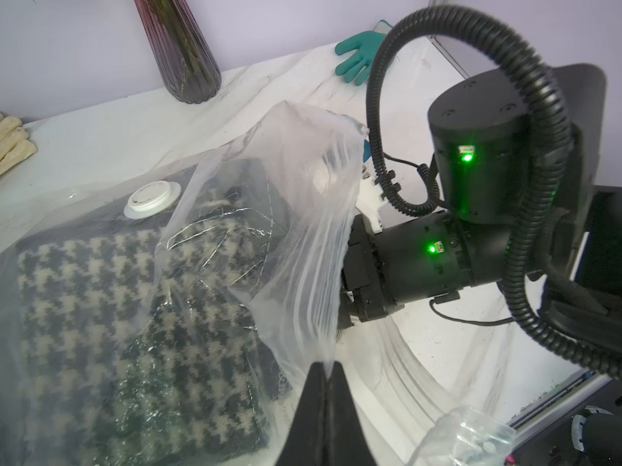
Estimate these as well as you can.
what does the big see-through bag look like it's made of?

clear plastic

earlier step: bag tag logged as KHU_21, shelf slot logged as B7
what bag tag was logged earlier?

the bag tag was logged as KHU_21.

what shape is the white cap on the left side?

round, like a disc

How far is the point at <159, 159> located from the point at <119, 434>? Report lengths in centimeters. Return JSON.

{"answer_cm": 38.4}

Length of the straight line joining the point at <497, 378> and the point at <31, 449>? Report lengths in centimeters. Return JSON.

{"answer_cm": 46.8}

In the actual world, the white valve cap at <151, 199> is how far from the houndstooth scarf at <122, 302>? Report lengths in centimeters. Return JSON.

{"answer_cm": 8.7}

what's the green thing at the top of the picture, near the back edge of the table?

a glove

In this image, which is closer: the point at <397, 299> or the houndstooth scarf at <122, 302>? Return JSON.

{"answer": "point at <397, 299>"}

